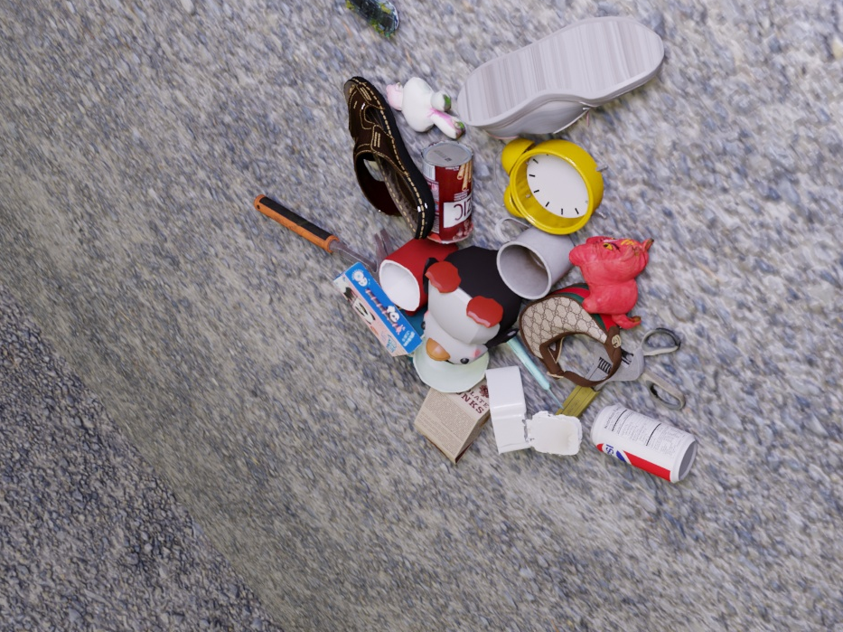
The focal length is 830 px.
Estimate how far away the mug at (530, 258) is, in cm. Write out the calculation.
Edges: (534, 226), (534, 300)
True size ≈ 9.6 cm
Apparent size = 300 - 226 = 74 px
Distance = focal length × true size / apparent size = 830 × 9.6 / 74 = 107.7 cm
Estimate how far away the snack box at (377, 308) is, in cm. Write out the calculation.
Edges: (346, 269), (412, 352)
True size ≈ 16.0 cm
Apparent size = √((412 - 346)² + (352 - 269)²) = 106 px
Distance = focal length × true size / apparent size = 830 × 16.0 / 106 = 125.3 cm
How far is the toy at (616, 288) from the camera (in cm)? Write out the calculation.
Edges: (623, 238), (623, 329)
True size ≈ 11.1 cm
Apparent size = 329 - 238 = 91 px
Distance = focal length × true size / apparent size = 830 × 11.1 / 91 = 101.2 cm
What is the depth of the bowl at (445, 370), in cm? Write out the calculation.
Edges: (411, 356), (485, 371)
True size ≈ 11.9 cm
Apparent size = √((485 - 411)² + (371 - 356)²) = 76 px
Distance = focal length × true size / apparent size = 830 × 11.9 / 76 = 130.0 cm
